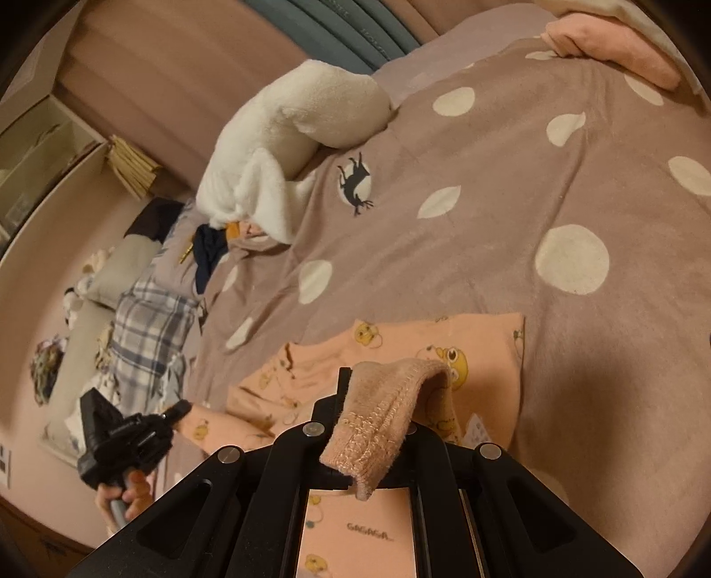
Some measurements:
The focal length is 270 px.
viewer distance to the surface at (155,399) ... 24.3 inches
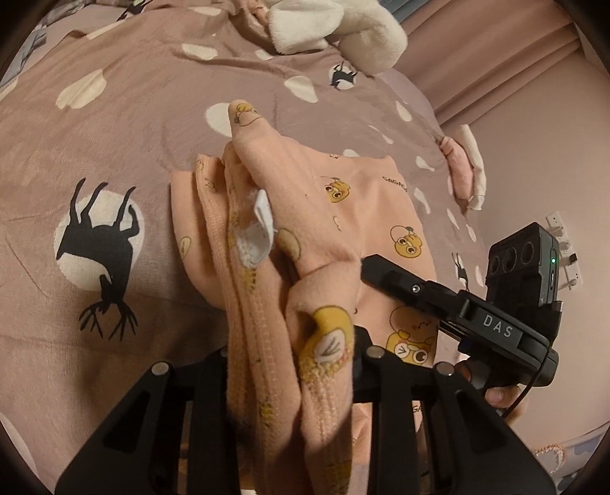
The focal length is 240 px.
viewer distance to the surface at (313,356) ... 2.5 inches
